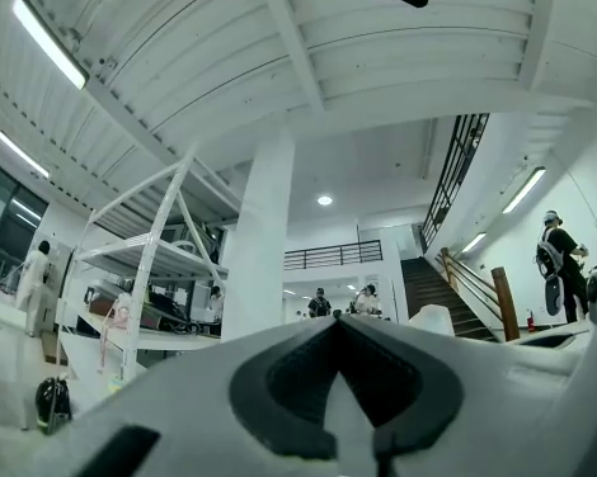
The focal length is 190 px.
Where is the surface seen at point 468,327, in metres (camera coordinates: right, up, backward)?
(2.554, -1.474, -2.140)

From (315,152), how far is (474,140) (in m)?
4.037

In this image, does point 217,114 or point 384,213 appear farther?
point 384,213

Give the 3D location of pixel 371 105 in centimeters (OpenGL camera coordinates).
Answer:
(56.7, 109.2, -127.6)

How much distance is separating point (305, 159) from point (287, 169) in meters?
4.428

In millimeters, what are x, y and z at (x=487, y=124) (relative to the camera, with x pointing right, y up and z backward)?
(2184, 1344, -1361)

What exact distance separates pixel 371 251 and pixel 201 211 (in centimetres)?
600.6

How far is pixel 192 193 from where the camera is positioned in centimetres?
116.1

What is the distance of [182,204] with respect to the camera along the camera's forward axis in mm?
855

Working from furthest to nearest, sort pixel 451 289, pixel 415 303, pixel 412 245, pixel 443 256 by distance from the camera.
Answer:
1. pixel 412 245
2. pixel 443 256
3. pixel 451 289
4. pixel 415 303

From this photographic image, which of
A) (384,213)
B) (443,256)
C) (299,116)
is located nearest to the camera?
(299,116)

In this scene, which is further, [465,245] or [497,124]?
[465,245]

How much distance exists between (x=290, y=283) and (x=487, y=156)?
20.918ft

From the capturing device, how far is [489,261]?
3.341m

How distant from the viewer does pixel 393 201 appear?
240.13 inches

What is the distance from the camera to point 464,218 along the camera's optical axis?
2773 millimetres

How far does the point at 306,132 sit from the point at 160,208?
1.270 meters

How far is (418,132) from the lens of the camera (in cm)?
422.9

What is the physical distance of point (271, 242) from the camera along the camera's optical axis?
3.682 ft

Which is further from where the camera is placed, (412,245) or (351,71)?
(412,245)

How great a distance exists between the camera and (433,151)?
472.4 centimetres

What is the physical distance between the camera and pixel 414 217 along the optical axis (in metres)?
6.167

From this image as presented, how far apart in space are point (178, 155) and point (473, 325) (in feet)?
15.970
